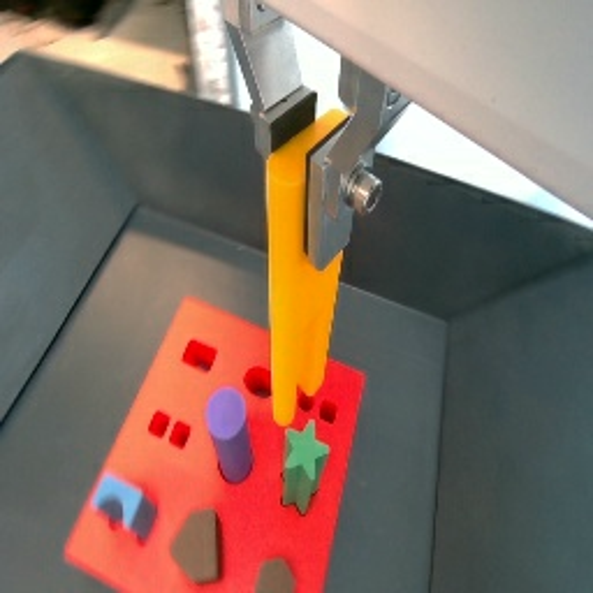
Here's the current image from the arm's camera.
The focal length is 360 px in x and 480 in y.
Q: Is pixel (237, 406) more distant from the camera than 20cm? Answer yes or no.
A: yes
